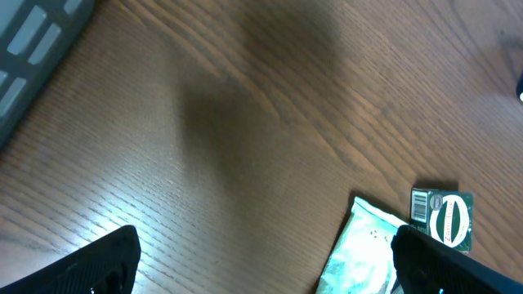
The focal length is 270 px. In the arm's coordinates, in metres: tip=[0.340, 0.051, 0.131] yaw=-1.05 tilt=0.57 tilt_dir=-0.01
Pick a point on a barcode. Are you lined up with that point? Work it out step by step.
Barcode: at (418, 211)
Going straight down, the gripper lands at: (212, 190)
Offset right in the picture: about 0.214 m
Offset up in the picture: about -0.028 m
Picture right, in the arm's axes = (cos(yaw), sin(yaw)) = (cos(-1.05), sin(-1.05)) = (0.498, -0.867)
Picture up, in the arm's axes = (-sin(yaw), cos(yaw)) = (0.867, 0.498)
Move = offset right * picture right + offset up * picture up = 0.214 * (0.498, -0.867) + (-0.028) * (0.867, 0.498) = (0.082, -0.199) m
Goal = tip + move = (0.340, 0.051) + (0.082, -0.199) = (0.422, -0.148) m
Length of the move = sqrt(0.082^2 + (-0.199)^2) = 0.215 m
Lined up (within 0.02 m)? 0.215 >= 0.02, so no
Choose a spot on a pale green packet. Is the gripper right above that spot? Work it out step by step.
Pale green packet: at (360, 270)
Going straight down, the gripper lands at: (212, 190)
Offset right in the picture: about 0.131 m
Offset up in the picture: about -0.074 m
Picture right, in the arm's axes = (cos(yaw), sin(yaw)) = (cos(-1.05), sin(-1.05)) = (0.498, -0.867)
Picture up, in the arm's axes = (-sin(yaw), cos(yaw)) = (0.867, 0.498)
Move = offset right * picture right + offset up * picture up = 0.131 * (0.498, -0.867) + (-0.074) * (0.867, 0.498) = (0.001, -0.150) m
Goal = tip + move = (0.340, 0.051) + (0.001, -0.150) = (0.341, -0.099) m
Length of the move = sqrt(0.001^2 + (-0.150)^2) = 0.150 m
Lined up (within 0.02 m)? 0.150 >= 0.02, so no
